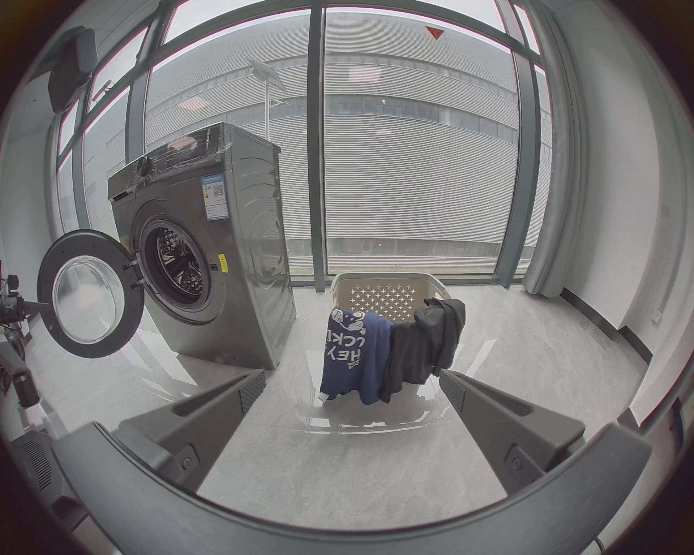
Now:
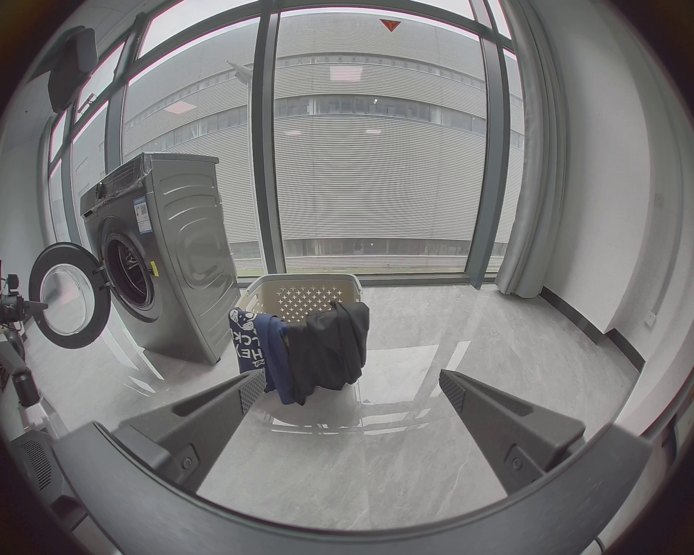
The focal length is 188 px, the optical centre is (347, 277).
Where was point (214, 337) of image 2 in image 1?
[275, 340]
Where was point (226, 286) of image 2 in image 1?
[284, 285]
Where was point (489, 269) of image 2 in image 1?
[518, 270]
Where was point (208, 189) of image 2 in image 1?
[272, 179]
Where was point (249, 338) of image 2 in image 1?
[354, 339]
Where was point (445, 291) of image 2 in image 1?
[480, 290]
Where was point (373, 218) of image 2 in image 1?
[417, 220]
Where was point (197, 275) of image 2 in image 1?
[264, 272]
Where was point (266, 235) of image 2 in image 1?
[315, 233]
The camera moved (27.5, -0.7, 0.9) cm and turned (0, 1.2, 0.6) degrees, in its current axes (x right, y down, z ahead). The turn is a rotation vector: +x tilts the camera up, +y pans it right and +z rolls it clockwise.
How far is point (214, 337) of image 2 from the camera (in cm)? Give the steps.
In image 1: (275, 340)
Lens distortion: too large to triangulate
Depth ≈ 68.7 cm
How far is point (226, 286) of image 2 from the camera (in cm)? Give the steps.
In image 1: (284, 285)
Lens distortion: too large to triangulate
Depth ≈ 80.2 cm
